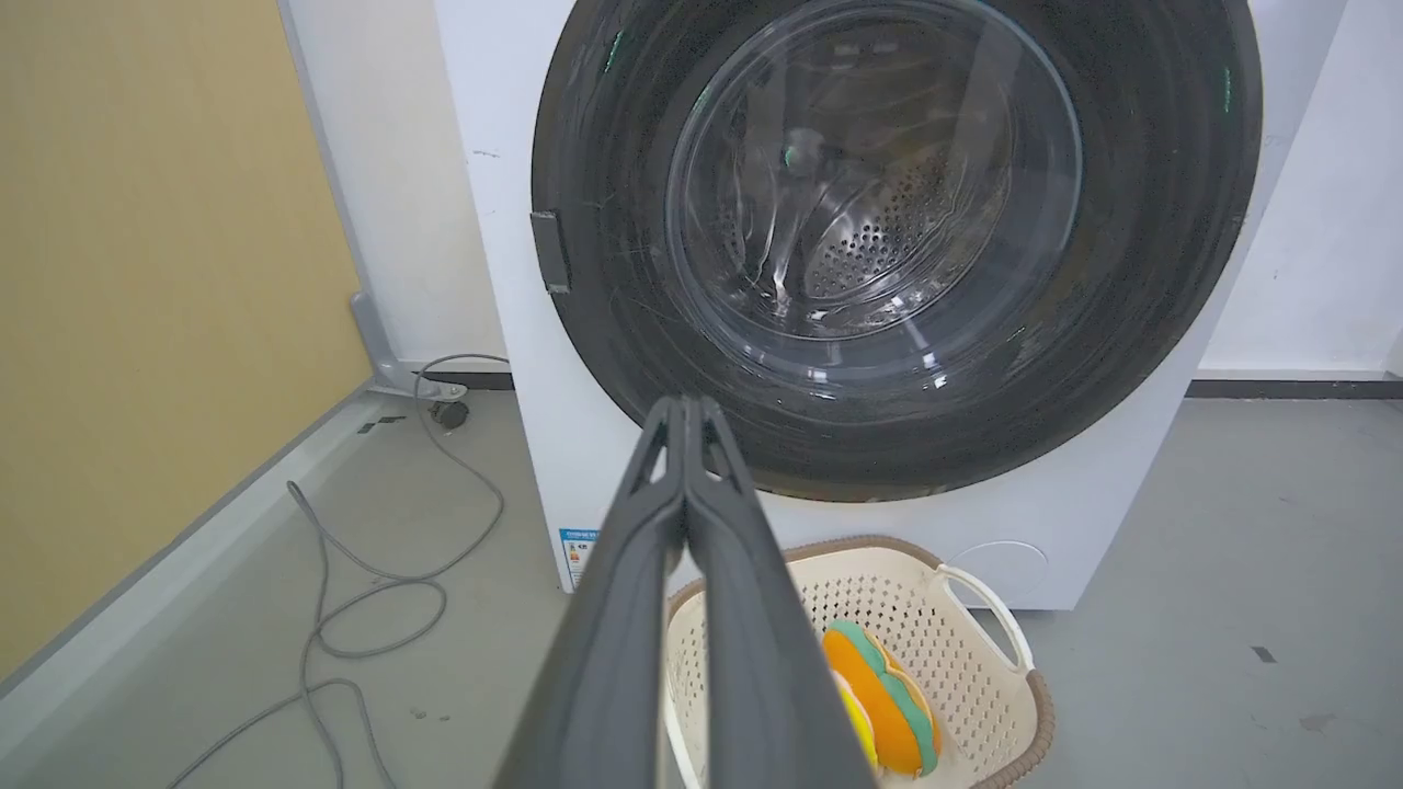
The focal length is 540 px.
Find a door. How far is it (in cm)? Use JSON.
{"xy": [1163, 220], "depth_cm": 35.2}
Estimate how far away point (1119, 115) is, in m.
0.336
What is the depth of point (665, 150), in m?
0.398
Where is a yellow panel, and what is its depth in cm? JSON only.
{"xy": [143, 274], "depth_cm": 65.5}
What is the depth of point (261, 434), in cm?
85.3
